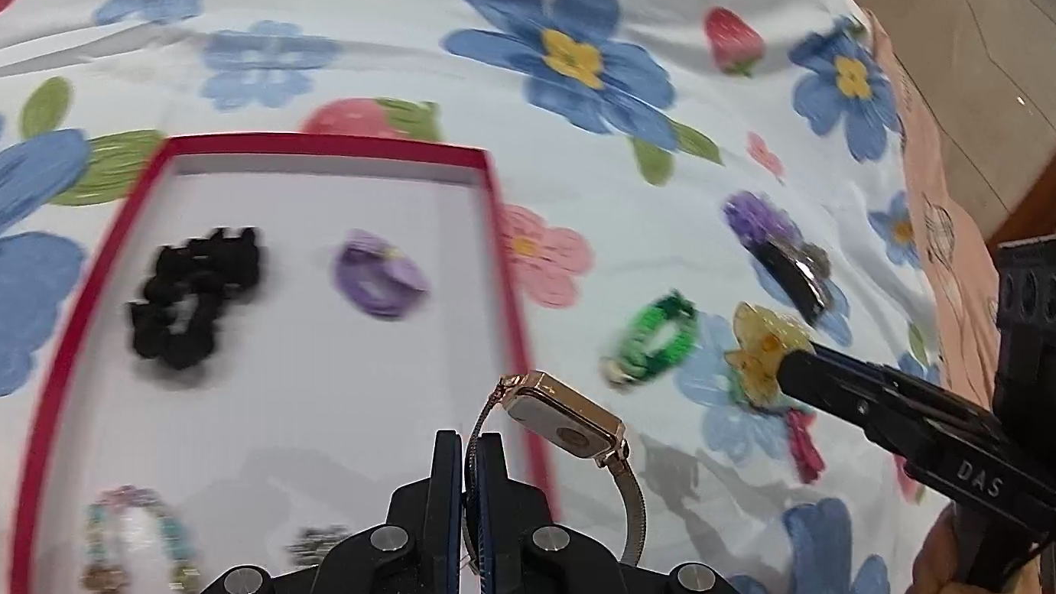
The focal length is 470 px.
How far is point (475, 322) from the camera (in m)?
0.243
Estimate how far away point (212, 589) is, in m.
0.062
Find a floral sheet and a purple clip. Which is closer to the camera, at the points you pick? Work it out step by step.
Floral sheet: at (671, 87), depth ≈ 49.2 cm
Purple clip: at (374, 274), depth ≈ 23.5 cm
Depths: 23.5 < 49.2
Closer: purple clip
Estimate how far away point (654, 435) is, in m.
0.235
